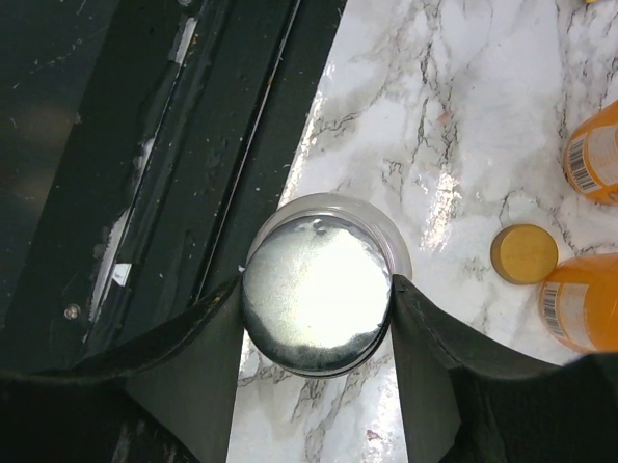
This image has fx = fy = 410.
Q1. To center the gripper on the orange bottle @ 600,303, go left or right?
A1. Right.

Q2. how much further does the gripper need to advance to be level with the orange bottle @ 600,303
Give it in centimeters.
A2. 2.0 centimetres.

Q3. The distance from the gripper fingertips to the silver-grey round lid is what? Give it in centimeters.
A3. 1.7 centimetres.

